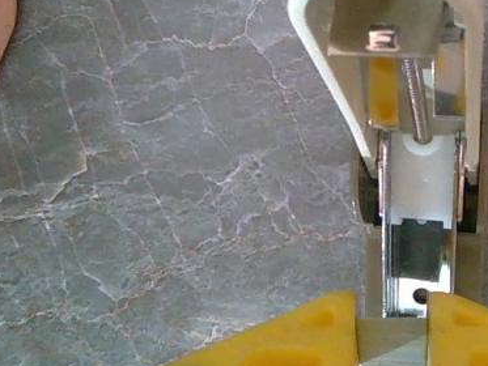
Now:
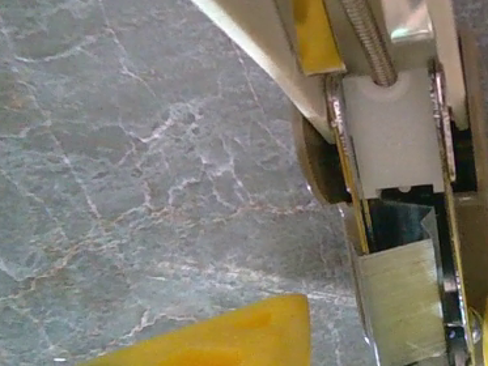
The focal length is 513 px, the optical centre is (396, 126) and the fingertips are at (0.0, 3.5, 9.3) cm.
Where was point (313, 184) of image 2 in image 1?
[357, 207]
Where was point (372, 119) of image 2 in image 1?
[407, 166]
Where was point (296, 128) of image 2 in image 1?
[353, 163]
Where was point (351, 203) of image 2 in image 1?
[380, 226]
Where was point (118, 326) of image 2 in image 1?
[193, 338]
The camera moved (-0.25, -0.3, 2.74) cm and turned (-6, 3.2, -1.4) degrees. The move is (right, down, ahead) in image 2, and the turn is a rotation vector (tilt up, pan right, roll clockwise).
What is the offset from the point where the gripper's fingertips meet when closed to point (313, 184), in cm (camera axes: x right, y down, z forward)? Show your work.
Same point in image 1: (357, 207)
Lens distortion: small
Without the rotation = (357, 207) rotated by (6, -3.2, 1.4) degrees = (327, 152)
Disparity in y = 152 - 184 = -32 px
Pixels from centre = 152 - 126 = 26 px
Depth = (focal length × move down - pixels from centre × move ahead) / disparity = (513 × (-0.3) - 26 × 2.74) / (-32) = (-153.9 - 71.24) / (-32) = -225.14 / (-32) = 7.0 cm
Right of the camera = (x - centre x) × depth / focal length = (313 - 396) × 7.0 / 513 = -1.1 cm
Down from the camera = (y - centre y) × depth / focal length = (184 - 126) × 7.0 / 513 = 0.8 cm
Offset = (right, down, depth) - fingertips = (-1.1, 0.8, 7.0) - (0.0, 3.5, 9.3) = (-1.1, -2.7, -2.3) cm
Between the fingers? no
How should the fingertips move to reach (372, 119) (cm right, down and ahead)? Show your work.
Same point in image 1: (407, 166)
Lens distortion: small
Without the rotation = (407, 166) rotated by (6, -3.2, 1.4) degrees = (378, 112)
Disparity in y = 112 - 119 = -7 px, too small to triangulate
Estimated depth ≈ 7.4 cm
Right of the camera = (x - centre x) × depth / focal length = (372 - 396) × 7.4 / 513 = -0.3 cm
Down from the camera = (y - centre y) × depth / focal length = (119 - 126) × 7.4 / 513 = -0.1 cm
Offset = (right, down, depth) - fingertips = (-0.3, -0.1, 7.4) - (0.0, 3.5, 9.3) = (-0.3, -3.6, -1.9) cm
Between the fingers? no
